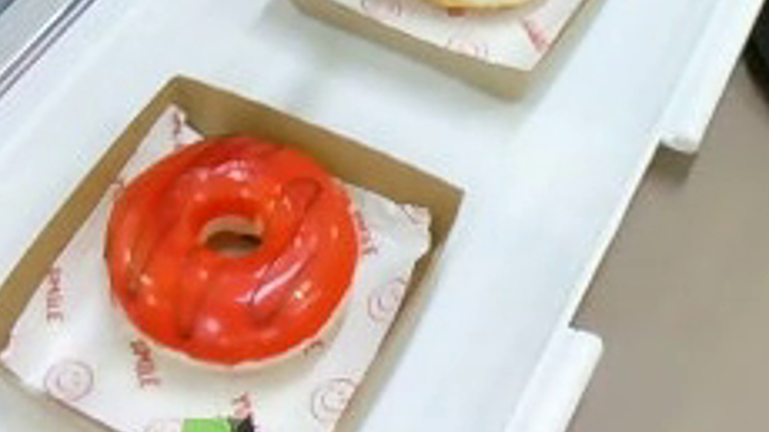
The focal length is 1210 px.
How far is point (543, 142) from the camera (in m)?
0.51
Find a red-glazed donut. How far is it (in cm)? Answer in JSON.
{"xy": [229, 309], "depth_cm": 40.4}
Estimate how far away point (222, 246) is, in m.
0.43
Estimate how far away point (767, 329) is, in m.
0.46
